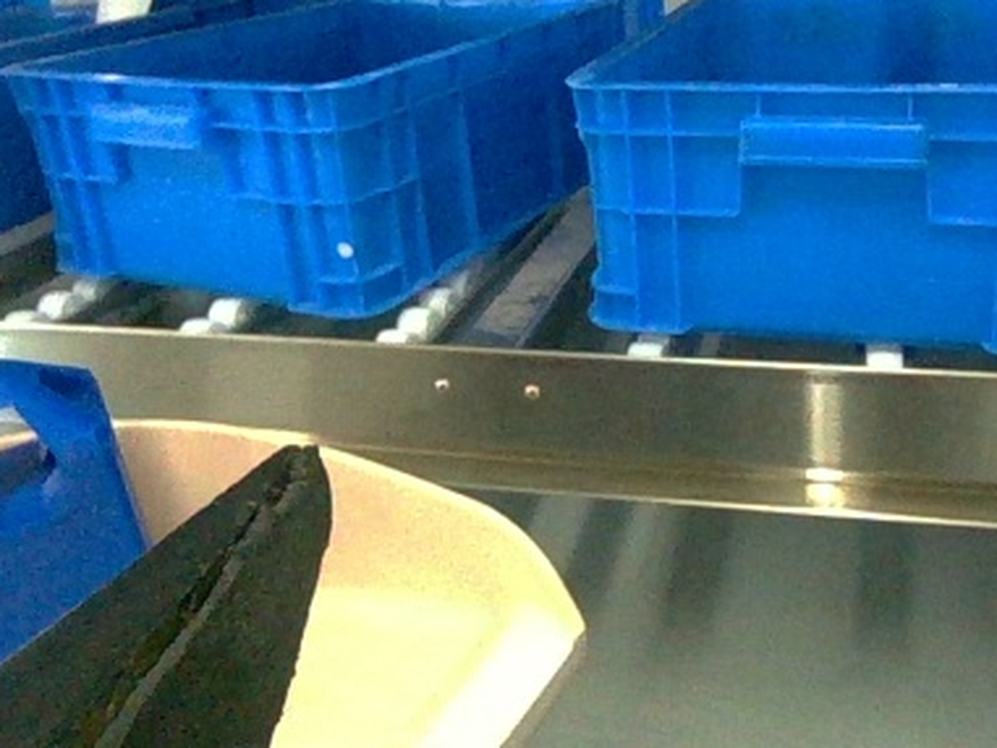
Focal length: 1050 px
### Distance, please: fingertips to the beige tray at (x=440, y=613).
0.20 metres

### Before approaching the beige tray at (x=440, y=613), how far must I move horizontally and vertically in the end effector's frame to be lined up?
0.07 metres to the left and 0.15 metres down

